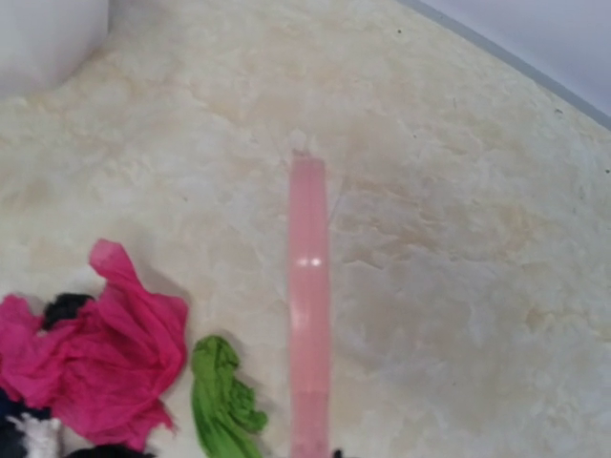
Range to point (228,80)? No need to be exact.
36 cm

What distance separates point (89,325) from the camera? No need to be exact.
24 cm

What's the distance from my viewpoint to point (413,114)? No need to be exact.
38 cm

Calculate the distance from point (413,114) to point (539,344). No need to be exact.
20 cm

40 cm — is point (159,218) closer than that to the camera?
yep

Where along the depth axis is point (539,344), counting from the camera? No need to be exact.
33 cm

